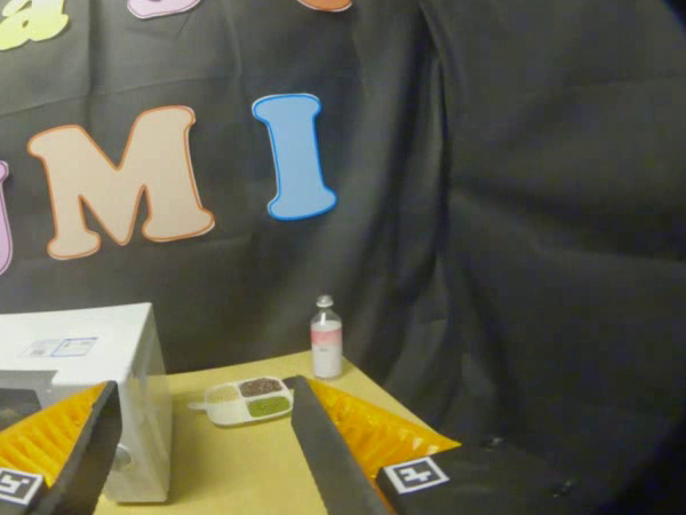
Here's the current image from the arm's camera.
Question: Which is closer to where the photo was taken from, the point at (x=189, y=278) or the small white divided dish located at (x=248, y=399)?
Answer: the small white divided dish located at (x=248, y=399)

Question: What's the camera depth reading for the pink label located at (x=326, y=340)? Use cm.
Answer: 71.1cm

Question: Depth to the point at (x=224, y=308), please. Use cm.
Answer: 80.9cm

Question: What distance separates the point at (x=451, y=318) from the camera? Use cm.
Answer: 101.4cm

